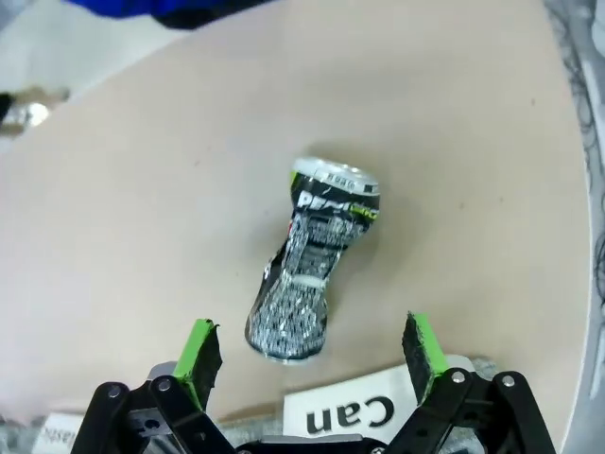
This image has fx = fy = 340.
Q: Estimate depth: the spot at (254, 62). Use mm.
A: around 219 mm
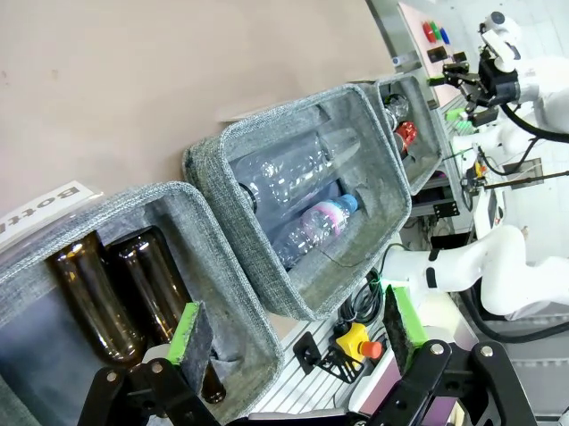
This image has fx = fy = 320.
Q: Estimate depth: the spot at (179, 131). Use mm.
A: around 349 mm
